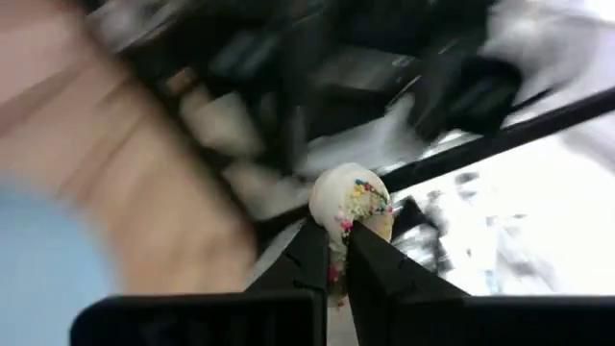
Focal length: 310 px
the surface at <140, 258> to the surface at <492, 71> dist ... 330 millimeters
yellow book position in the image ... Can't see any yellow book
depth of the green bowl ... Not visible
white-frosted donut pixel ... <351, 200>
